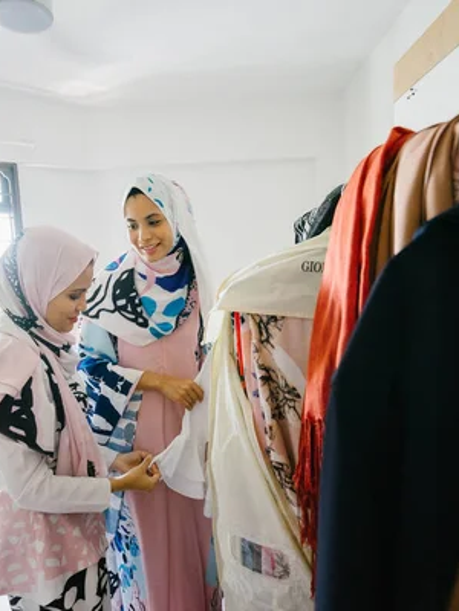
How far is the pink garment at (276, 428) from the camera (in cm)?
63.3
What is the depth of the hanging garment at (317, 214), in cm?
65.0
